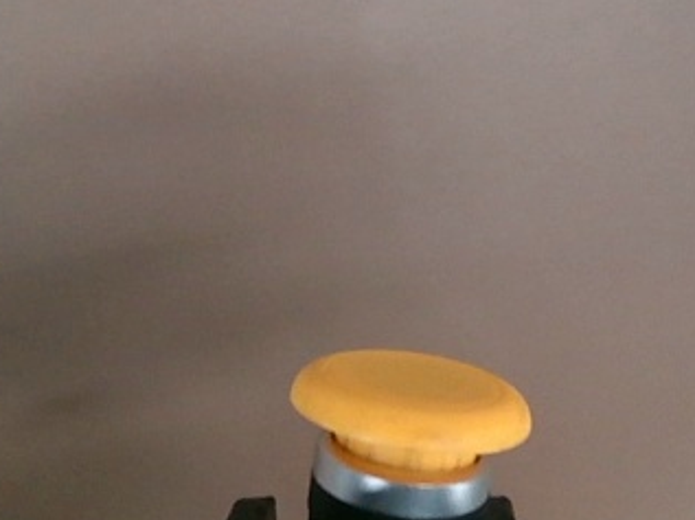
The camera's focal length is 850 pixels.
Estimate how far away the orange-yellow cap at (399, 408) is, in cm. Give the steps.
Real span ~ 3.9 cm
Edges: (295, 382), (523, 439)
Apparent span = sqrt((523 - 295)**2 + (439 - 382)**2) = 235 px
Depth = focal length * real span / apparent span = 850 * 3.9 / 235 = 14.1 cm
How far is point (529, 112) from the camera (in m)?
0.433
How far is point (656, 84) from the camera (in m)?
0.436
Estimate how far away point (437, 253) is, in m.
0.449
